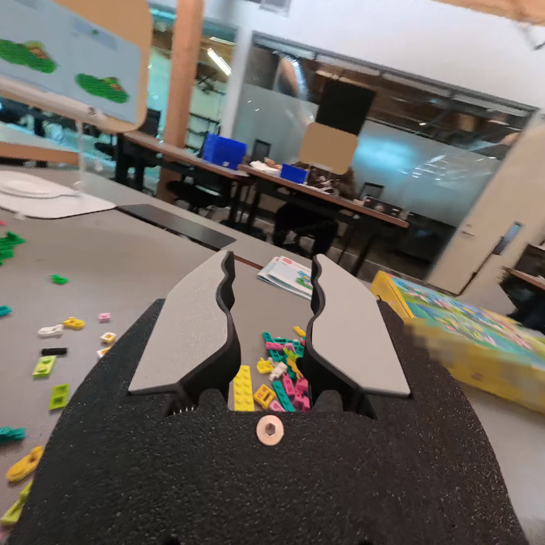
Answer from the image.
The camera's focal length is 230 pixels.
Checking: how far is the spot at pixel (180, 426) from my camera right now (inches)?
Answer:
1.9 in
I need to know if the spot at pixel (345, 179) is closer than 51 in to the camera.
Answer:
no
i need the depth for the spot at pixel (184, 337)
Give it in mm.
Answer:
75 mm
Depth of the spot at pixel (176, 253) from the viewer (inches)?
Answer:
15.4 in
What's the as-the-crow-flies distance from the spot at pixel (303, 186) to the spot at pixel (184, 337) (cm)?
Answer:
160.0 cm
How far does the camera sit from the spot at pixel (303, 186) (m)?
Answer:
1.538 m
